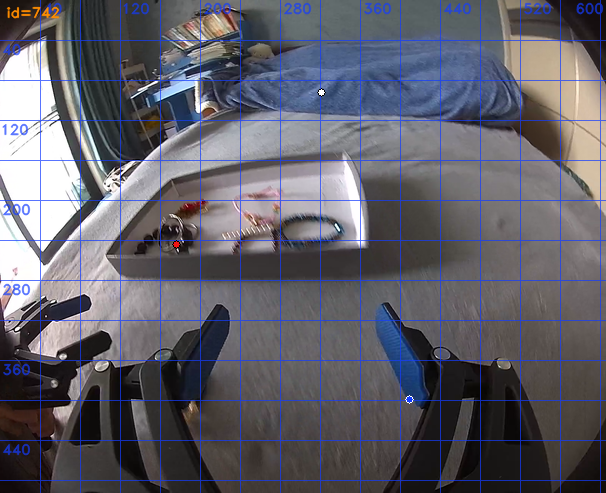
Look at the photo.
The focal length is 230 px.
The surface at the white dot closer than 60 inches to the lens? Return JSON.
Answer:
{"result": true}
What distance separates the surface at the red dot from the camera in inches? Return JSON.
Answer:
{"result_in": 10.1}
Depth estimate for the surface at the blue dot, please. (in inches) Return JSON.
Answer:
{"result_in": 4.4}
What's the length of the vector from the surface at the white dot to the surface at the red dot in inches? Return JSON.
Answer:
{"result_in": 31.2}
